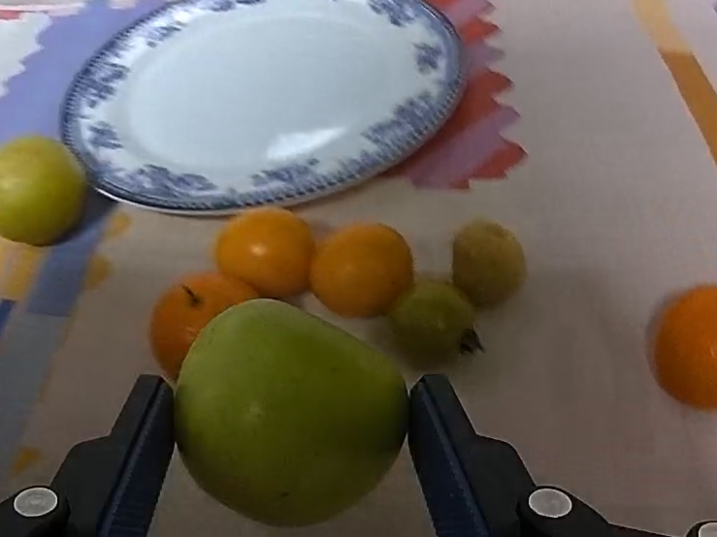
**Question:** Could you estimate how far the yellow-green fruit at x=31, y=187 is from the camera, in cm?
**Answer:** 23.6 cm from the camera.

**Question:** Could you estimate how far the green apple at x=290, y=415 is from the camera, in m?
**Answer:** Approximately 0.097 m.

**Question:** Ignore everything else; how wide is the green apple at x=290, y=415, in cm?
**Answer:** I'd put it at 4.3 cm.

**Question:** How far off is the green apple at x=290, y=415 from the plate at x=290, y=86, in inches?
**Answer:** Around 9.3 in.

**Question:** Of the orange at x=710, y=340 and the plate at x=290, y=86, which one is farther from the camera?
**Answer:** The plate is farther.

